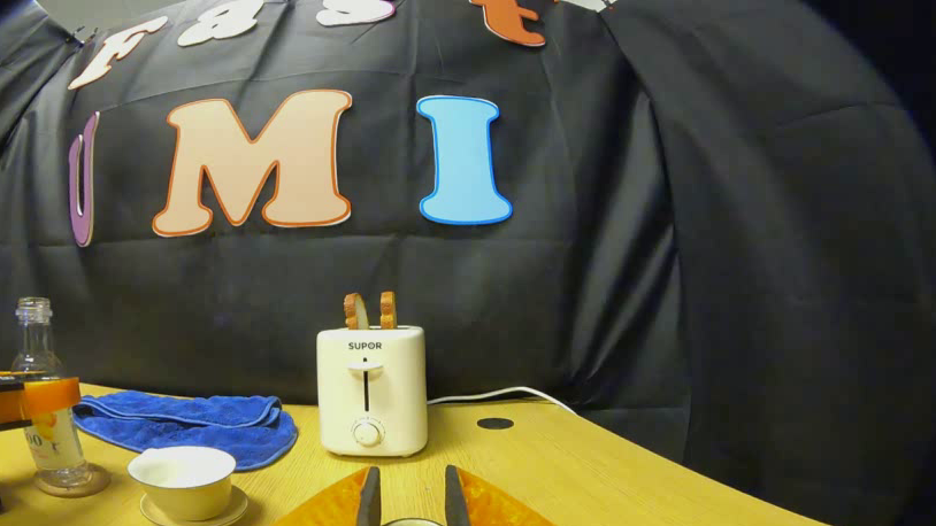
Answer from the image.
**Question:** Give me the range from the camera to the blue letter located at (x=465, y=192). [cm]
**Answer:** 63.9 centimetres

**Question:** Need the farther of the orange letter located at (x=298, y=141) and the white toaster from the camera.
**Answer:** the orange letter

